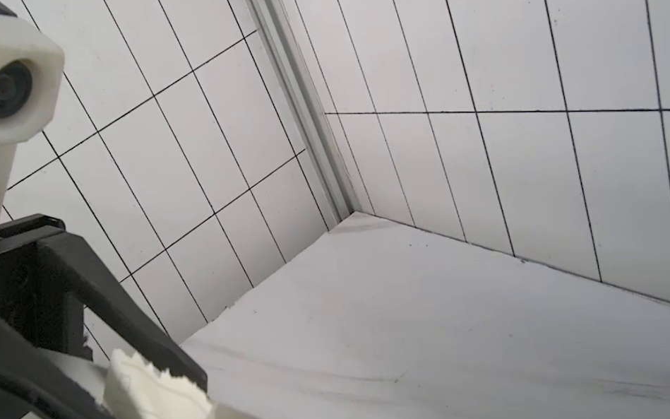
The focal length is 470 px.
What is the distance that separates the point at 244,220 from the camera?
2.180 ft

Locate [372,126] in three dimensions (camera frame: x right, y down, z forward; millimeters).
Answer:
(38, -92, 604)

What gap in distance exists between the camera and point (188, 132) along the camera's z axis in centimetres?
60.0

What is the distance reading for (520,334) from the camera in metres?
0.424

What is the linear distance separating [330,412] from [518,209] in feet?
0.808

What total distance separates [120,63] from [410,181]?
37.5cm

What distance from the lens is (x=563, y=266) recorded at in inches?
19.28

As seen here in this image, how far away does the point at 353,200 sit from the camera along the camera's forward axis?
734 millimetres

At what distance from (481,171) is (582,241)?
0.322 feet

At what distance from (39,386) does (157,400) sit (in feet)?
0.108

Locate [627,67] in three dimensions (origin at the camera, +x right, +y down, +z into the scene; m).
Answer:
(0.177, -0.083, 0.362)

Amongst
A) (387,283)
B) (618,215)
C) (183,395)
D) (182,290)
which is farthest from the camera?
(182,290)

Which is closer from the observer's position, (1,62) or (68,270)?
(1,62)

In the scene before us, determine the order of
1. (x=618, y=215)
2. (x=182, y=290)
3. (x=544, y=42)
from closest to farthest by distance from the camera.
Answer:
(x=544, y=42) < (x=618, y=215) < (x=182, y=290)

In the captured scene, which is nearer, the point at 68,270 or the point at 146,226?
the point at 68,270

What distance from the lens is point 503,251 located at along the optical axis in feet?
1.758

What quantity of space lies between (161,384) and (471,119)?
0.416 m

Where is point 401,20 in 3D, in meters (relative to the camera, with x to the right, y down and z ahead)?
(0.056, -0.166, 0.481)

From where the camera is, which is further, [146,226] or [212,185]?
[212,185]

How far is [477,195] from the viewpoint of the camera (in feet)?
1.732

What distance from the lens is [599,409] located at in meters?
0.353

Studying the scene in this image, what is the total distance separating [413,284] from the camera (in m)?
0.521

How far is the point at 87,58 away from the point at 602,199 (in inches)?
20.56
